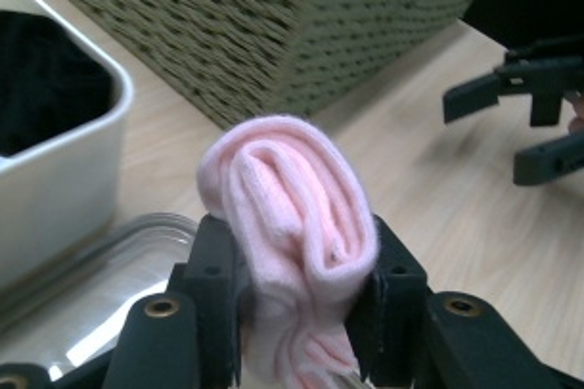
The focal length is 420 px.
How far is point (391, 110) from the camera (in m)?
0.340
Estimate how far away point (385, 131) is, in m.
0.320
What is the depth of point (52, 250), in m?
0.186
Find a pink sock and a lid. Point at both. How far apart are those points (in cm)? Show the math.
Pink sock: at (278, 183), depth ~ 8.7 cm
Lid: at (50, 324), depth ~ 17.7 cm
Difference across the image ~ 10.6 cm
Depth difference = 17.7 - 8.7 = 9.0 cm
Straight-line distance = sqrt(difference across the image**2 + depth difference**2) = sqrt(10.6**2 + 9.0**2) = 13.9 cm
